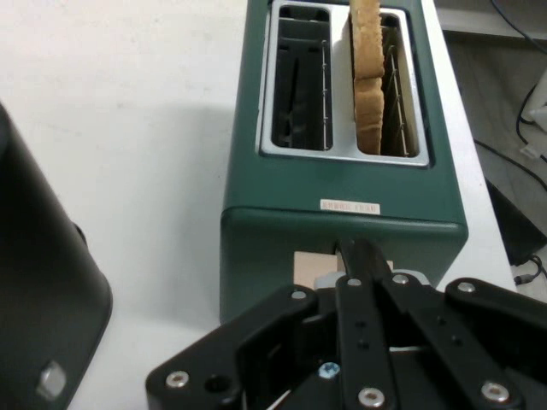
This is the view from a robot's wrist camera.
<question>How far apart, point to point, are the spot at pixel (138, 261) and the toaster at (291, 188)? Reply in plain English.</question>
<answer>Approximately 0.190 m.</answer>
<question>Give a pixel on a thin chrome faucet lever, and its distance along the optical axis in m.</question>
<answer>I can't see the thin chrome faucet lever here.</answer>
